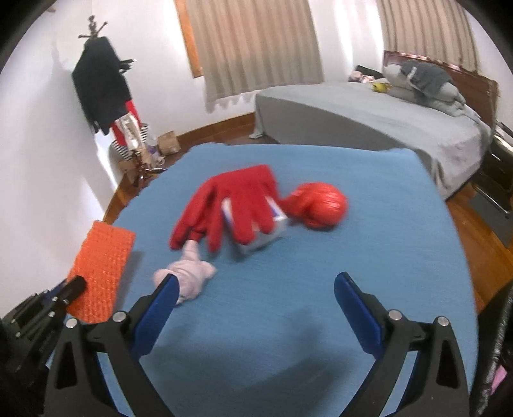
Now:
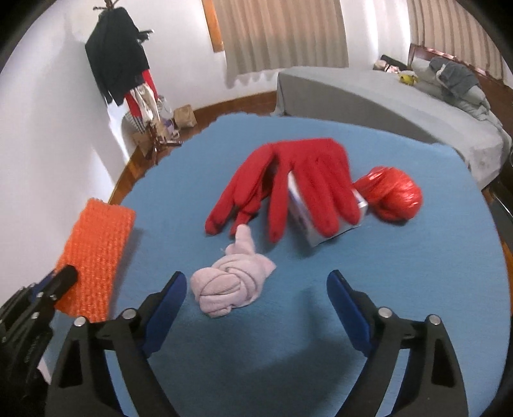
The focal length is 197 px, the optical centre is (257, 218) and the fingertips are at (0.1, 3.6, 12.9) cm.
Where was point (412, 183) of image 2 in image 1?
[336, 193]
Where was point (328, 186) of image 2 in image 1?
[250, 206]
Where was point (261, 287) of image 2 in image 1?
[202, 284]
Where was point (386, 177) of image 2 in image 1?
[308, 191]
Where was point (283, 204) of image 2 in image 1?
[217, 223]
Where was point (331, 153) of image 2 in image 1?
[259, 178]
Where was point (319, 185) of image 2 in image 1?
[243, 206]
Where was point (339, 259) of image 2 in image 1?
[266, 262]
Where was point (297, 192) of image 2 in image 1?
[229, 213]
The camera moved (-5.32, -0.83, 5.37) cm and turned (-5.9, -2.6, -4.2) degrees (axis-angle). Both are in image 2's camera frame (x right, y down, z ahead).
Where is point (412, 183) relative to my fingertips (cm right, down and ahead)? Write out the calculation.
In image 1: (336, 193)
Lens distortion: too large to triangulate
Depth ≈ 14.6 cm
Right of the camera ≈ 15.2 cm
Down from the camera ≈ -3.4 cm
Offset = (right, down, depth) − fingertips = (15.2, -3.4, 14.6) − (0.1, 3.6, 12.9) = (15.1, -7.0, 1.7) cm
Between the fingers? no
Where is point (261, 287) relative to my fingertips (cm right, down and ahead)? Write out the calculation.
In image 1: (202, 284)
Lens distortion: too large to triangulate
Depth ≈ 13.9 cm
Right of the camera ≈ 0.3 cm
Down from the camera ≈ 5.1 cm
Offset = (right, down, depth) − fingertips = (0.3, 5.1, 13.9) − (0.1, 3.6, 12.9) = (0.2, 1.5, 1.0) cm
Between the fingers? maybe
